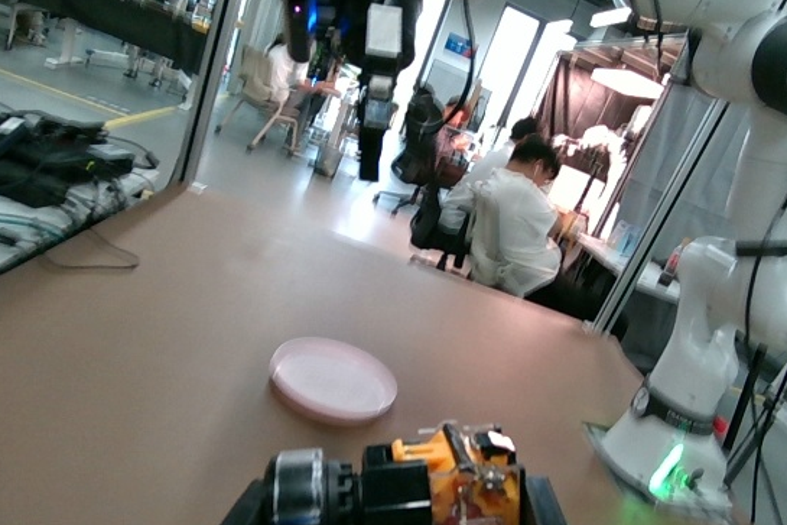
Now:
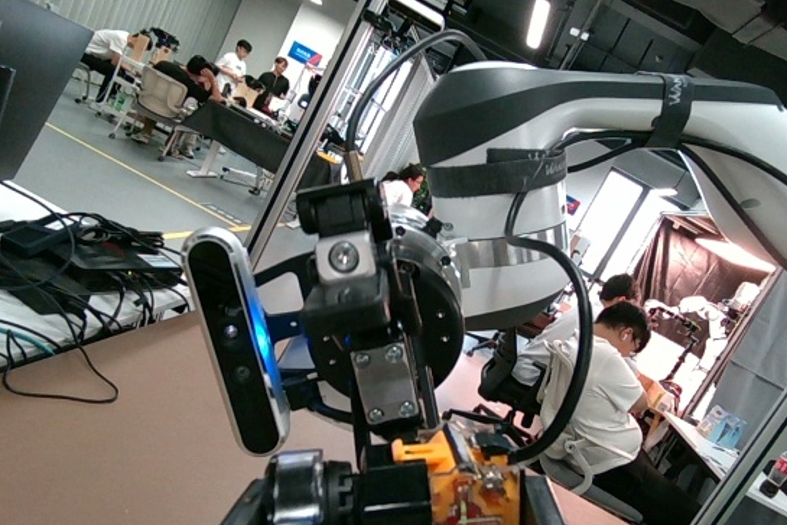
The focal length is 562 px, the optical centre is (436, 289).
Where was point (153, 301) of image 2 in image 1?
[121, 187]
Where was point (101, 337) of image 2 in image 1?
[93, 222]
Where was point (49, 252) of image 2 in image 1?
[14, 151]
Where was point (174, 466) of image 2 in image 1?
[207, 305]
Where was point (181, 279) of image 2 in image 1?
[136, 164]
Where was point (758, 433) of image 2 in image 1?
[651, 223]
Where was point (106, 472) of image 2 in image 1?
[161, 313]
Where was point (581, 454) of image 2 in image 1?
[511, 277]
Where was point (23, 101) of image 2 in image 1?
out of view
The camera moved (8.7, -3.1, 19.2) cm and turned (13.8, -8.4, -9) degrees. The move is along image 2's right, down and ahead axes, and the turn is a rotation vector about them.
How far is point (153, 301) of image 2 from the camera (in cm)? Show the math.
In image 1: (121, 187)
Lens distortion: small
Corrected for the turn = (121, 187) rotated by (-13.8, 8.4, 9) degrees = (235, 288)
Shift in x = 235 - 153 = 82 px
Pixels from centre = 235 - 436 = -201 px
Depth = (focal length × move right - pixels from centre × move ahead) / shift = (562 × 8.7 - (-201) × 19.2) / 82 = (4889.4 - (-3859.2)) / 82 = 8748.6 / 82 = 106.7 cm
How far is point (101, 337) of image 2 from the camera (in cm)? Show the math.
In image 1: (93, 222)
Lens distortion: small
Corrected for the turn = (93, 222) rotated by (-13.8, 8.4, 9) degrees = (203, 315)
Shift in x = 203 - 101 = 102 px
Pixels from centre = 203 - 436 = -233 px
Depth = (focal length × move right - pixels from centre × move ahead) / shift = (562 × 8.7 - (-233) × 19.2) / 102 = (4889.4 - (-4473.6)) / 102 = 9363 / 102 = 91.8 cm
